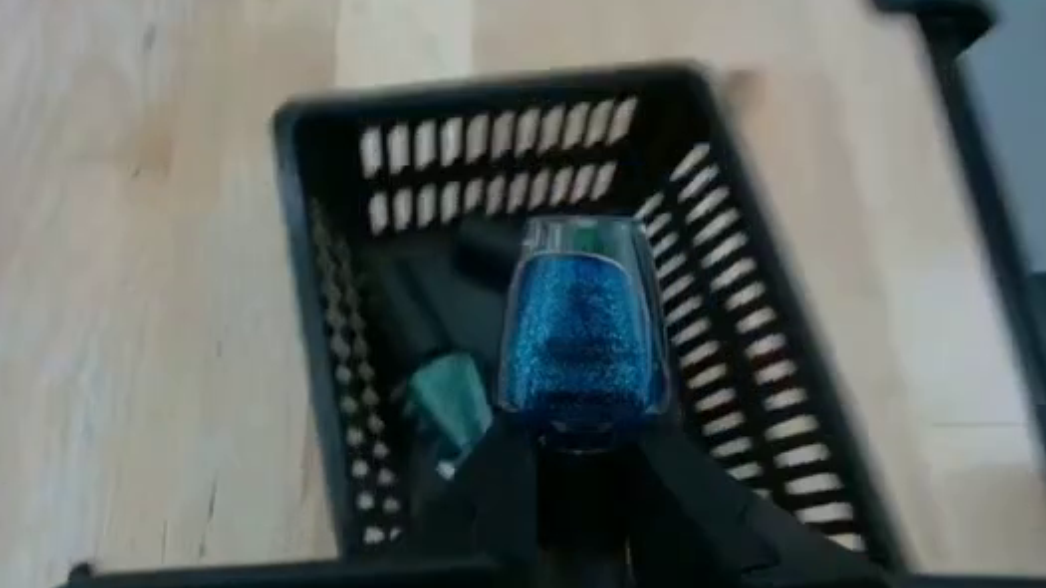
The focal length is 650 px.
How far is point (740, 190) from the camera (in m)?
0.155
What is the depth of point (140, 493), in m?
0.164
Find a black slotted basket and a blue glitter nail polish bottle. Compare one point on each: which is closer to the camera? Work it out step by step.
Black slotted basket: at (329, 317), depth: about 13.5 cm
Blue glitter nail polish bottle: at (576, 333), depth: about 8.7 cm
Comparison: 8.7 < 13.5
Closer: blue glitter nail polish bottle
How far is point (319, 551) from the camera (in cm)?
16.4
